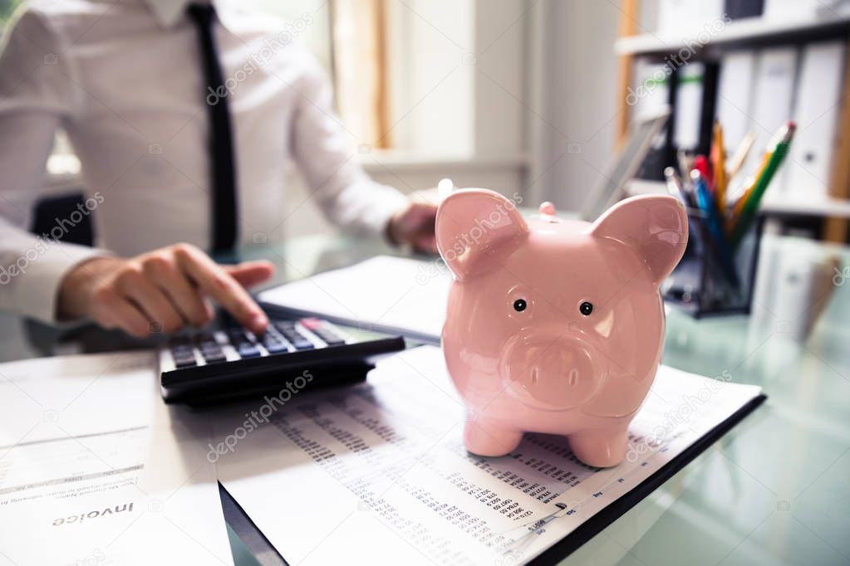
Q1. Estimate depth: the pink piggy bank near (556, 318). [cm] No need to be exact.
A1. ~28 centimeters

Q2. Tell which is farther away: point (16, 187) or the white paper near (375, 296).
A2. point (16, 187)

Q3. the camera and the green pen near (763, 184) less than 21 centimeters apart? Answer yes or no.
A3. no

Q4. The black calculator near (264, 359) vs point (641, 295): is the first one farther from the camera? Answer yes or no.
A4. yes

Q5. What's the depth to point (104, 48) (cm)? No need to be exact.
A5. ~73 centimeters

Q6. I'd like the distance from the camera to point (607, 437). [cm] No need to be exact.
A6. ~30 centimeters

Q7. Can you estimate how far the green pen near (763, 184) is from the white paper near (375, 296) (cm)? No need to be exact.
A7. ~29 centimeters

